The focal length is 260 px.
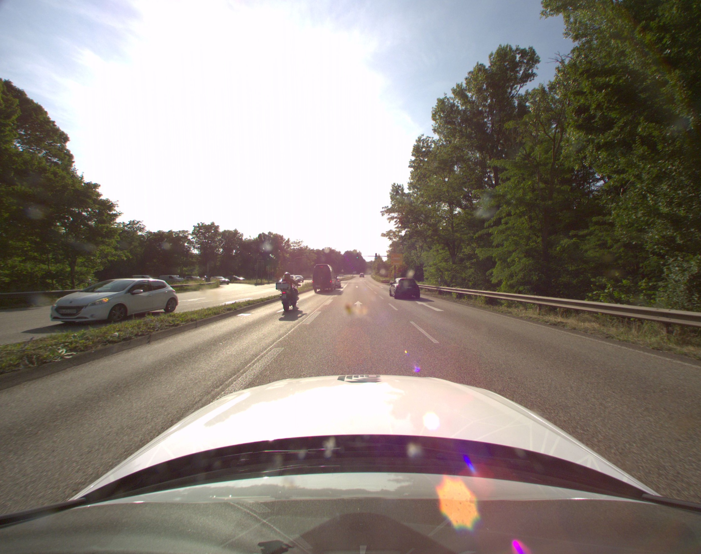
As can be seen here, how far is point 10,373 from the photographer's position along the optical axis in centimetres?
400

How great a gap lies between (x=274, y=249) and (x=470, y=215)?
6235 cm

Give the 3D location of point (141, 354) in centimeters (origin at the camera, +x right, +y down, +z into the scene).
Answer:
(-446, 162, 545)

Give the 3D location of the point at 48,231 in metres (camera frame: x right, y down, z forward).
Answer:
(-21.95, -3.08, 18.73)

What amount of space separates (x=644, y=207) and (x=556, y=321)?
384cm

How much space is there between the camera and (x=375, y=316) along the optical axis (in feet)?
33.3

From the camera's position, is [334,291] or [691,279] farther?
[334,291]

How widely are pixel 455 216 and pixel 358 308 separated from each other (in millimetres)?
21187

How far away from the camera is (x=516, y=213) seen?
1476 cm

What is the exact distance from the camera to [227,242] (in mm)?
70444

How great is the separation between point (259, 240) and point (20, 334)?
241 ft

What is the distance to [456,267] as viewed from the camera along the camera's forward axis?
2854 cm

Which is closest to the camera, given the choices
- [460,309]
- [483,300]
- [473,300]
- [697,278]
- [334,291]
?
[697,278]

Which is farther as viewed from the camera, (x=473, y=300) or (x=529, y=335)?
(x=473, y=300)

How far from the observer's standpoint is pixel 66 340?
5.39 m

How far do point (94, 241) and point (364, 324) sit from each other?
24.2m

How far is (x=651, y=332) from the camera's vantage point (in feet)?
19.8

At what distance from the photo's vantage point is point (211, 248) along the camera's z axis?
69320 mm

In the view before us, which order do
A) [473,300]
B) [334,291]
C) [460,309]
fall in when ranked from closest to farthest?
1. [460,309]
2. [473,300]
3. [334,291]

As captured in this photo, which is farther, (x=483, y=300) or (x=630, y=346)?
(x=483, y=300)

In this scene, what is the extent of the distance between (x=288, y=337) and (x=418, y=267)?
66919 mm

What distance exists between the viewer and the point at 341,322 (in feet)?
29.0

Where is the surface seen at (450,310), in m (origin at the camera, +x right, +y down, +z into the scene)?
(4.25, 1.53, 11.73)
